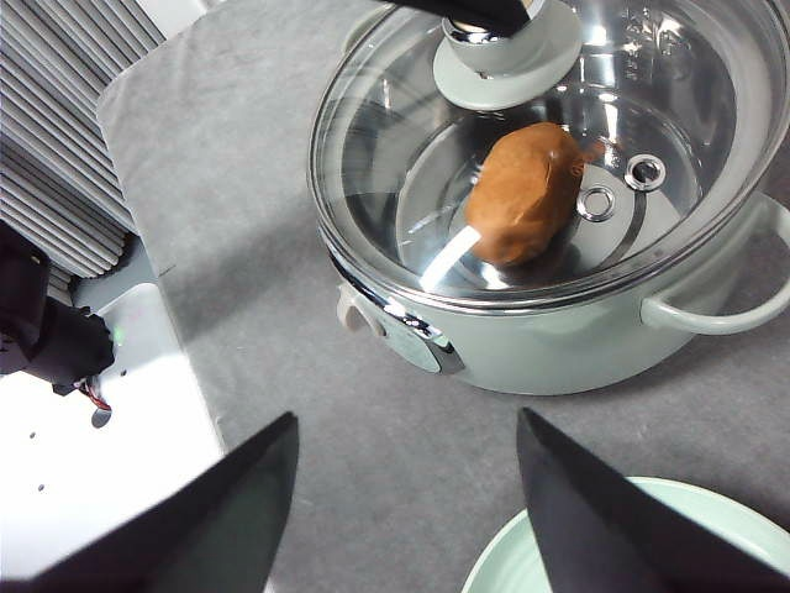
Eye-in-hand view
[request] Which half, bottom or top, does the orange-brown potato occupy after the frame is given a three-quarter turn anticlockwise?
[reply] bottom
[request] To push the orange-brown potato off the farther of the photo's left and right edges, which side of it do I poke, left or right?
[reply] right
